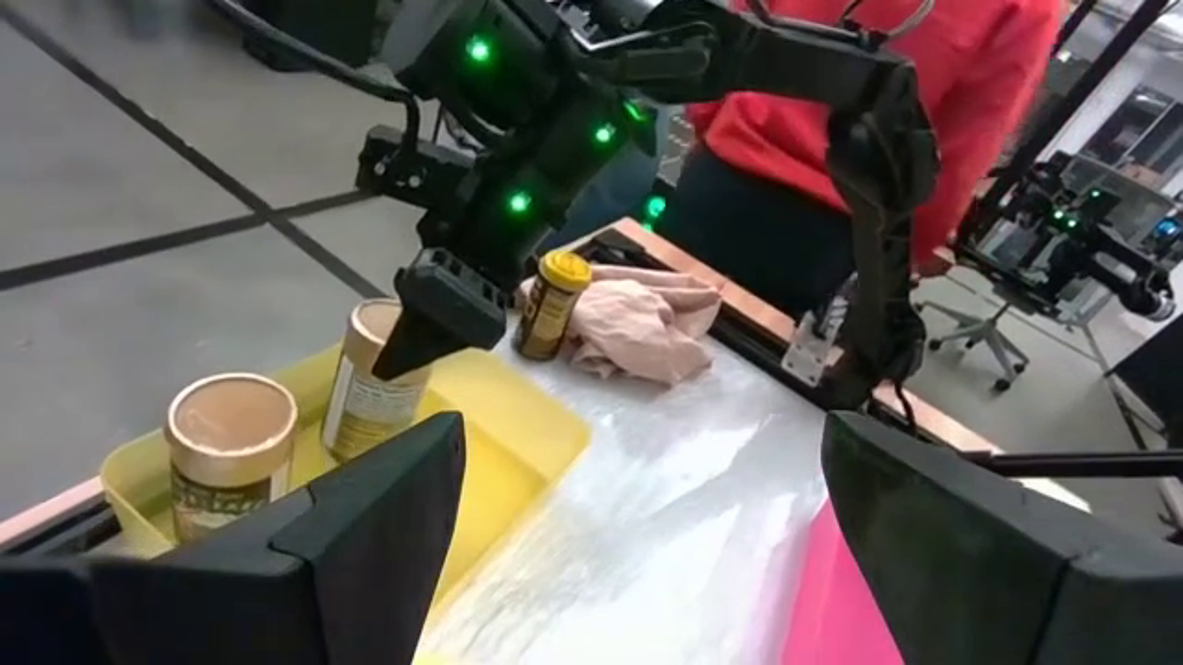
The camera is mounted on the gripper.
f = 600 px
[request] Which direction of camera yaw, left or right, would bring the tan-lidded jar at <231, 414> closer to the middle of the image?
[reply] left
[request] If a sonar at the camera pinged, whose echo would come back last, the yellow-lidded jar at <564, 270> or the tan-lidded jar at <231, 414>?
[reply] the yellow-lidded jar
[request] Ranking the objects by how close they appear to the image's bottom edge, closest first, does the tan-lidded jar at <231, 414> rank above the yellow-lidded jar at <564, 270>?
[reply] yes
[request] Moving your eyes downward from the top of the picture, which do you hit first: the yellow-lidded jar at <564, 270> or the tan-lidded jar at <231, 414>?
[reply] the yellow-lidded jar
